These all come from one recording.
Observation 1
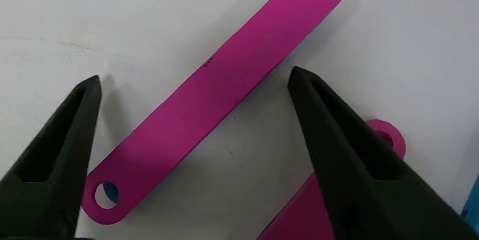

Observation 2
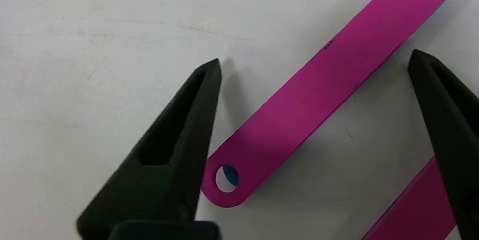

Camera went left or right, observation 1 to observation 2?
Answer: left
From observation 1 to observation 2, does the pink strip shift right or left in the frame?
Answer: right
